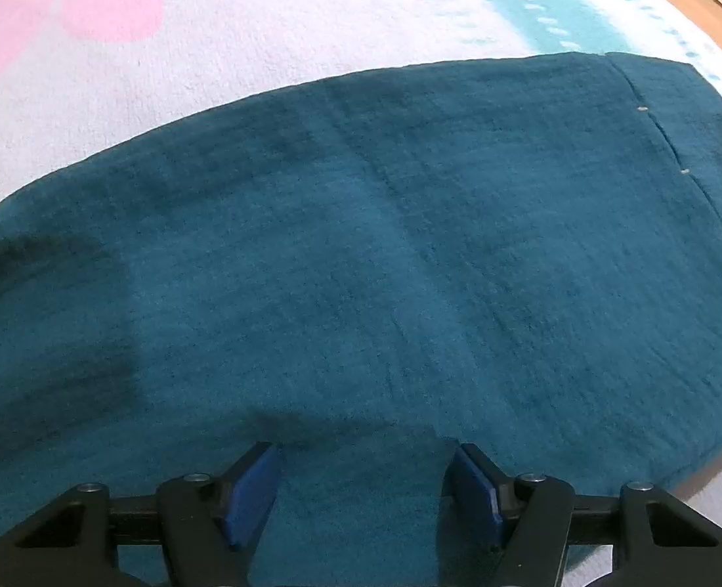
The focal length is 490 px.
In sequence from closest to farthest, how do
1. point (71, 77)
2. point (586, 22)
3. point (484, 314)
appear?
1. point (484, 314)
2. point (71, 77)
3. point (586, 22)

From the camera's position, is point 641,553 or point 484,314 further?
point 484,314

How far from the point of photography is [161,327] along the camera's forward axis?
0.146 meters

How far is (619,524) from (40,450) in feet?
0.531

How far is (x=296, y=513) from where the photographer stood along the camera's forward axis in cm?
12.7

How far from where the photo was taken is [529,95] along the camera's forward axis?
7.98 inches

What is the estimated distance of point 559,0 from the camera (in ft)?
0.983

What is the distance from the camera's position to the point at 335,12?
26.4cm

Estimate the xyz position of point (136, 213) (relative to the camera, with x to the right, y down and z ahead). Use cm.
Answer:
(-7.9, -3.0, 16.2)

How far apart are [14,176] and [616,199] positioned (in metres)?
0.276

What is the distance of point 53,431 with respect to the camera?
13.1cm

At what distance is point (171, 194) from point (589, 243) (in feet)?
0.504

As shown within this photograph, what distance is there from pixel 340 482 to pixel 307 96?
143 millimetres

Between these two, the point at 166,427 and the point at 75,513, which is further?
the point at 166,427

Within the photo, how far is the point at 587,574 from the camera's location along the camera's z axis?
0.122 metres

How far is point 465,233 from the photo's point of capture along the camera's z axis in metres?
0.169

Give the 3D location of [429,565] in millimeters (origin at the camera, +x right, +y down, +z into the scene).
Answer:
(19, 75, 122)

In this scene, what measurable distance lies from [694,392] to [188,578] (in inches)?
6.64

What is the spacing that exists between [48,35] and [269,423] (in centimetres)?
29.6

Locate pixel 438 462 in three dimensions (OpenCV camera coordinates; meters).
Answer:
(0.022, 0.048, 0.134)

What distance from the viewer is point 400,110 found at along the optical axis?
0.621ft

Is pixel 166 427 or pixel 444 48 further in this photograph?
pixel 444 48

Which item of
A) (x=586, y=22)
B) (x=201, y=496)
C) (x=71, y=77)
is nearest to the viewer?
(x=201, y=496)
